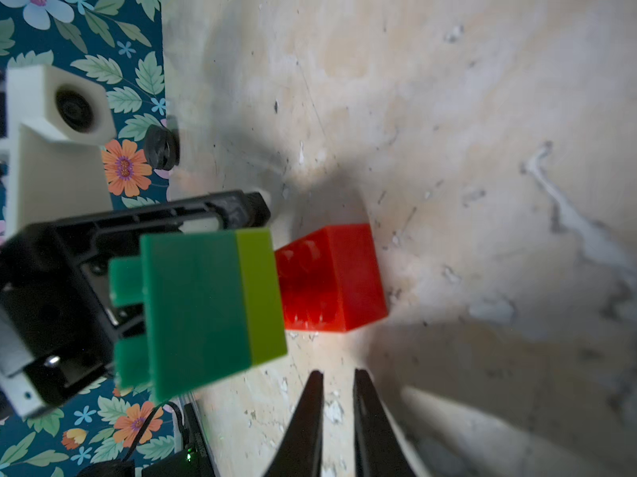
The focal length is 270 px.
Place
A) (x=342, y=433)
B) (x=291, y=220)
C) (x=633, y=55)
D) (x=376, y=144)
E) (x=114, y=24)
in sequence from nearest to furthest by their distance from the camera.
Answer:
1. (x=633, y=55)
2. (x=376, y=144)
3. (x=342, y=433)
4. (x=291, y=220)
5. (x=114, y=24)

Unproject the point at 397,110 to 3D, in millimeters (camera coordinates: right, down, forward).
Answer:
(24, -37, 80)

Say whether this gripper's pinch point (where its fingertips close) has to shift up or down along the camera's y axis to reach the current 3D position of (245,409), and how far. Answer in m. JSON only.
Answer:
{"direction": "down", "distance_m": 0.078}

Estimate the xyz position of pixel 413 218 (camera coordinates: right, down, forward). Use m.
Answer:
(0.029, -0.006, 0.079)

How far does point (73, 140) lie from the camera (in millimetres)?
132

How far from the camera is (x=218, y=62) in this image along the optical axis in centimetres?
22.5

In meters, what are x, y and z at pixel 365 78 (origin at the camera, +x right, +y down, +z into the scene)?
(0.016, -0.051, 0.090)

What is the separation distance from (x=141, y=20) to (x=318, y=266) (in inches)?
28.35

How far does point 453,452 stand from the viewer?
2.89 inches

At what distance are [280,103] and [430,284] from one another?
0.114 m

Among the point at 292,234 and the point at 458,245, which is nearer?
the point at 458,245

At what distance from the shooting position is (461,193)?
6.6 centimetres

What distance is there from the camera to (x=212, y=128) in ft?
0.824

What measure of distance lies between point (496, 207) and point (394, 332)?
0.048 metres

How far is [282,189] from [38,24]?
657 millimetres

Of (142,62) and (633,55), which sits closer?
(633,55)

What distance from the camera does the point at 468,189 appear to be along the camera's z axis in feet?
0.213

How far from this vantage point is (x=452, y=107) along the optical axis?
0.066 m

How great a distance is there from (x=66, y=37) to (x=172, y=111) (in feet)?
0.876

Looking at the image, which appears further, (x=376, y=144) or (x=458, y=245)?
(x=376, y=144)

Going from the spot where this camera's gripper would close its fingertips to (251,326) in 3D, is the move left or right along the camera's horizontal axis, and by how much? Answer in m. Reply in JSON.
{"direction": "left", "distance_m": 0.020}

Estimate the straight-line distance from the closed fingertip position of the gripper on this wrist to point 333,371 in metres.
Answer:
0.022

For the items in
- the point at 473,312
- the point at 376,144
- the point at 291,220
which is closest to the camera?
the point at 473,312

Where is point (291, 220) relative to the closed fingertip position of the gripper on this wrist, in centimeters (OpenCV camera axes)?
(-1.8, -5.8, 4.2)

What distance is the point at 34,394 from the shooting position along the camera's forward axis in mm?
94

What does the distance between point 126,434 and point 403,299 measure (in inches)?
31.58

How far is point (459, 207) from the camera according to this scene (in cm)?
6.7
